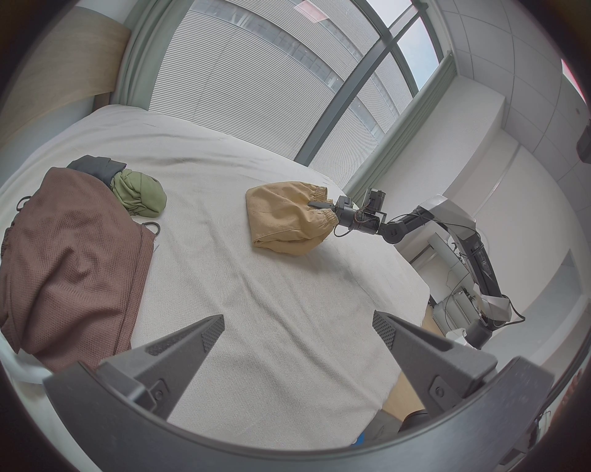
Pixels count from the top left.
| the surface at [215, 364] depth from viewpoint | 15.3 centimeters |
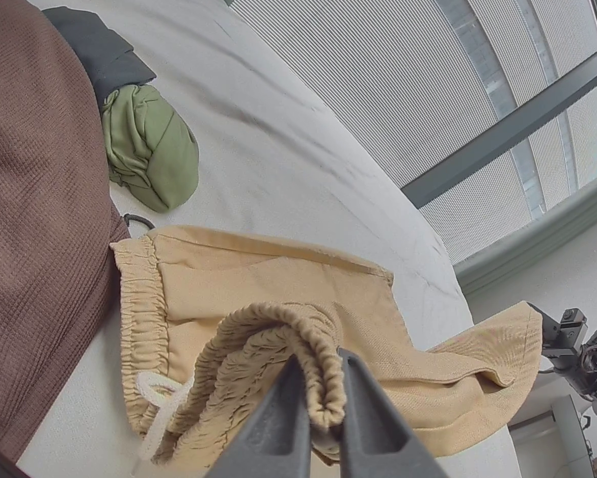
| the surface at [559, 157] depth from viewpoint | 112.2 centimeters |
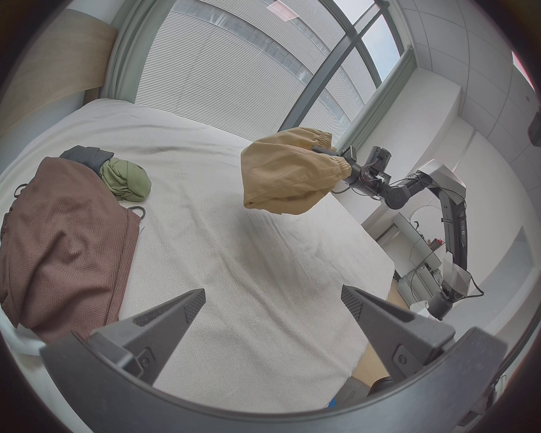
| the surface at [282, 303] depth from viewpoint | 26.3 centimeters |
